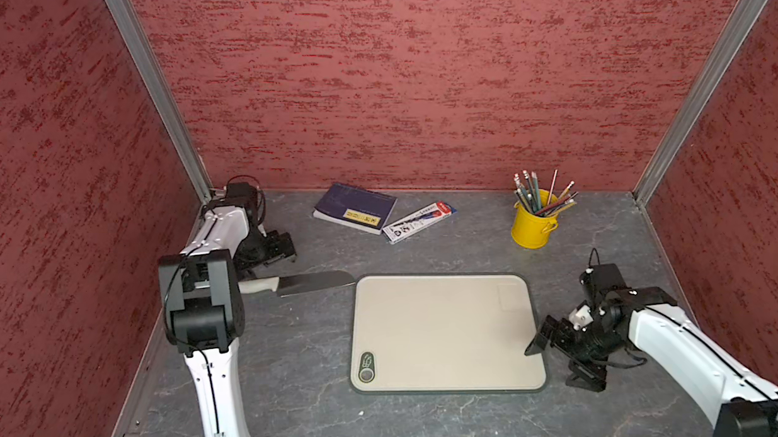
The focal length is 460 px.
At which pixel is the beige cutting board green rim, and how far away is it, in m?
(411, 334), 0.959 m
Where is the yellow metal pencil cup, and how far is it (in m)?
(531, 231), 1.071 m
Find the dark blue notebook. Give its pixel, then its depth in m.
(366, 211), 1.175 m
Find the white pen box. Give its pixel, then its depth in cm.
(430, 215), 116.8 cm
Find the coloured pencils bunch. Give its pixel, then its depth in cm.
(527, 189), 107.4 cm
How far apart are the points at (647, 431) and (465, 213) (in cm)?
62.0
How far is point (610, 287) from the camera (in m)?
0.714
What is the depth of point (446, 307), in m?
1.010
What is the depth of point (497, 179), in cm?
123.8
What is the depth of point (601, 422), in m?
0.866
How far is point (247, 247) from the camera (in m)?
0.904
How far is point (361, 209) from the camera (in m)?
1.178
